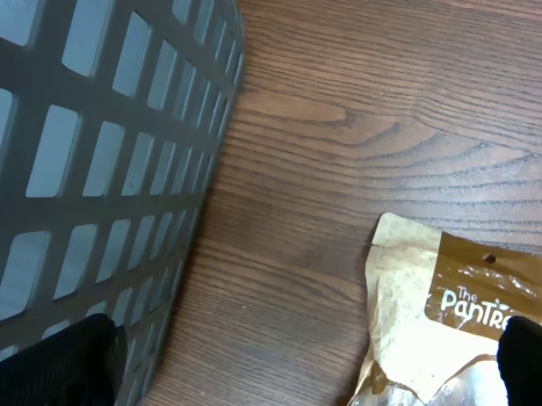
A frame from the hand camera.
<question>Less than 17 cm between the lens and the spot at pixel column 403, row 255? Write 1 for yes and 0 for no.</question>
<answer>0</answer>
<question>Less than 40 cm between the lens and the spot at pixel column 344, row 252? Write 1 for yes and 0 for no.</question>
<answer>1</answer>
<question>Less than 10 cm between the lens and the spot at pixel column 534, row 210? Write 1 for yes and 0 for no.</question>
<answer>0</answer>
